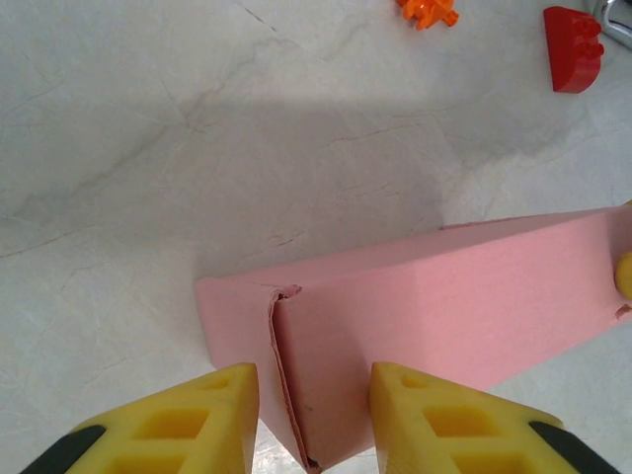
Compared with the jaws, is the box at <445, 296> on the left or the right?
right

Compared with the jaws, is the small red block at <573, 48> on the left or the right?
right

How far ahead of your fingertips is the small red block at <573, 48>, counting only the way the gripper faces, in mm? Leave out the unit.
244

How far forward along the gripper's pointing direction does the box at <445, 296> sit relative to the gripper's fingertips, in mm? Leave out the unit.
21

